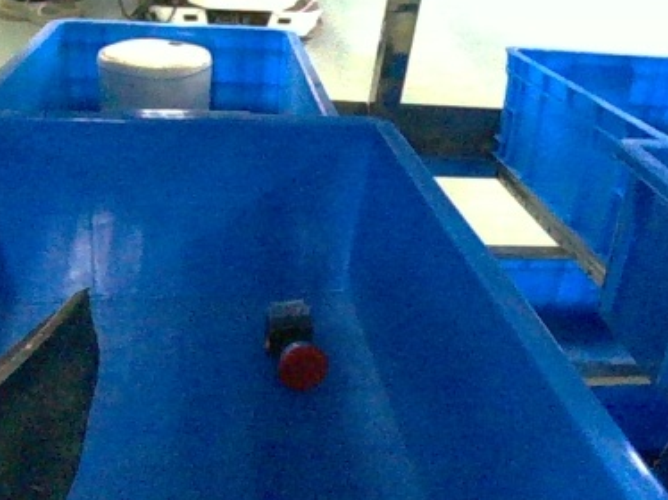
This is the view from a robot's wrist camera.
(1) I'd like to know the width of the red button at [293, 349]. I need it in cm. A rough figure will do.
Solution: 4 cm
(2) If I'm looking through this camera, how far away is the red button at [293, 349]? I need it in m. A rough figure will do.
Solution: 0.53 m
